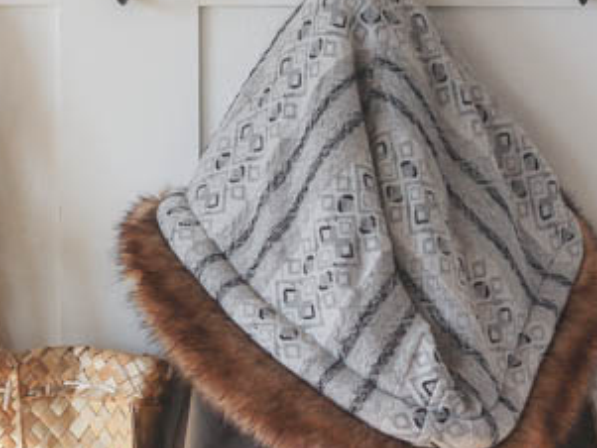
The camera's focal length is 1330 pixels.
### checking depth order, the point at (264,415) or the point at (582,117) nearer the camera?
(A) the point at (264,415)
(B) the point at (582,117)
(A) the point at (264,415)

### quick q: the brown faux fur trim under 210 centimeters from the cam?
(A) No
(B) Yes
(B) Yes

### camera to the point at (528,419) distance pls
(A) 96 centimeters
(B) 149 centimeters
(A) 96 centimeters

### How far is the brown faux fur trim near (330,425) away from the point at (528,419)?
(A) 32 centimeters
(B) 7 centimeters
(C) 15 centimeters
(D) 3 centimeters
(C) 15 centimeters

### Compute the depth of the point at (177,252) in camera coordinates.
(A) 54 centimeters
(B) 100 centimeters
(C) 29 centimeters
(D) 15 centimeters
(B) 100 centimeters

